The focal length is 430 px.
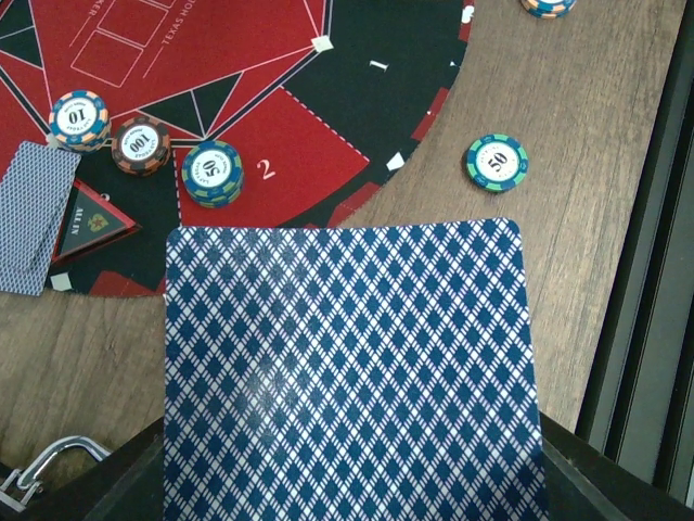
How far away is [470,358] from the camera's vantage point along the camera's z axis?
0.068 meters

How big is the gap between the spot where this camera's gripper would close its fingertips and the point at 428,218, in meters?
0.203

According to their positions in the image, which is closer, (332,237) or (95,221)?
(332,237)

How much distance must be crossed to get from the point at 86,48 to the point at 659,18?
1.391 ft

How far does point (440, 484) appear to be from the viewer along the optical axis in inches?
2.54

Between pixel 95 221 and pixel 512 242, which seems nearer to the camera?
pixel 512 242

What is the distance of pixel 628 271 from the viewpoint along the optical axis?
0.267 meters

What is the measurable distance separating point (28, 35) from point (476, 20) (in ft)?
1.121

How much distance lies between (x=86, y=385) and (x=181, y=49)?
24.7 cm

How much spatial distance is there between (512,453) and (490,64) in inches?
11.84

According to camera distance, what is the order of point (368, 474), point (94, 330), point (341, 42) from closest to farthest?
point (368, 474), point (94, 330), point (341, 42)

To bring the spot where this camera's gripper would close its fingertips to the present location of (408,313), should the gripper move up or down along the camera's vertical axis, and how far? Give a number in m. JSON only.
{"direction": "up", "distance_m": 0.027}

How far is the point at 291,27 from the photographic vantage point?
313mm

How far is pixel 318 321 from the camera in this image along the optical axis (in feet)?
0.227

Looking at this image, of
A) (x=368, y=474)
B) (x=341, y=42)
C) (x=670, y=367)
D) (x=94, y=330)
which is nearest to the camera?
(x=368, y=474)

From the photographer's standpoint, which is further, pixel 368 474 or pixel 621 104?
pixel 621 104

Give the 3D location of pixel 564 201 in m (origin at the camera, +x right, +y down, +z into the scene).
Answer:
(0.140, -0.041, 0.278)

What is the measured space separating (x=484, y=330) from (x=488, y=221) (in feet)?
0.060

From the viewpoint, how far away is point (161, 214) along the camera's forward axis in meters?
0.289

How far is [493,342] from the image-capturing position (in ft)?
0.225

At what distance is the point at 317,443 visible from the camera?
68 millimetres

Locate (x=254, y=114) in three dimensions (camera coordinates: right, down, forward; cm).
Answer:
(-6.9, -10.6, 30.0)

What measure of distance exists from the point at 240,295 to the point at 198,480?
29 millimetres

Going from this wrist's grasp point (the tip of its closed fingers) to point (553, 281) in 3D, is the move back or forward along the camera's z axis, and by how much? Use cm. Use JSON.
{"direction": "forward", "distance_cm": 17.3}

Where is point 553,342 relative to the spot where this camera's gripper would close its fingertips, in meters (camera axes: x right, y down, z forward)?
(0.124, 0.014, 0.166)

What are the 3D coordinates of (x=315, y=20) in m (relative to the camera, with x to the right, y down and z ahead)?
(-0.027, -0.181, 0.313)

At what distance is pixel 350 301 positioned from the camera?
7.0 cm
